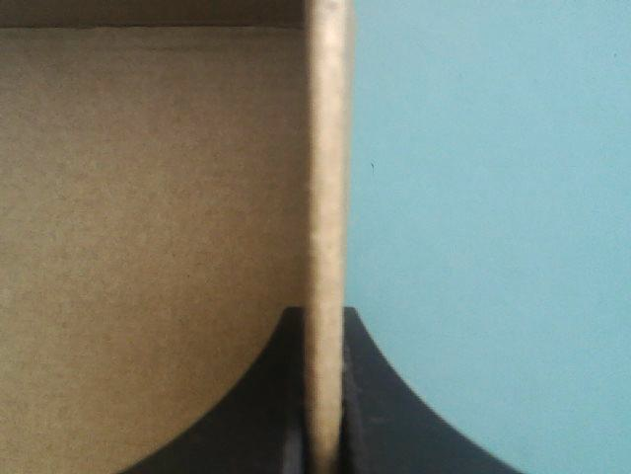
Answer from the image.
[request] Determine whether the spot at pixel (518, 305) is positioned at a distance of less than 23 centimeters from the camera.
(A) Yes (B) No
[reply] B
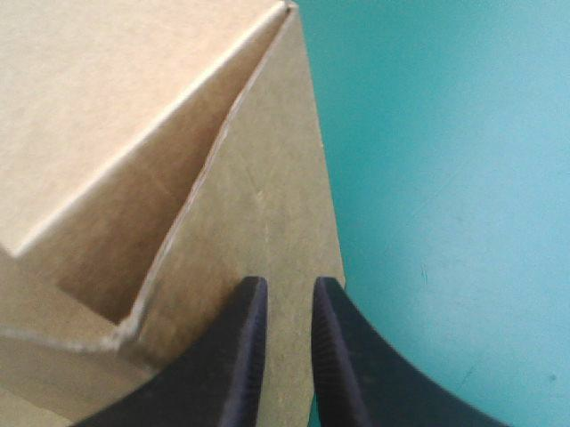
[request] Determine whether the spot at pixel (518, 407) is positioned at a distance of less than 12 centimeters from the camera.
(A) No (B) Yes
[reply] A
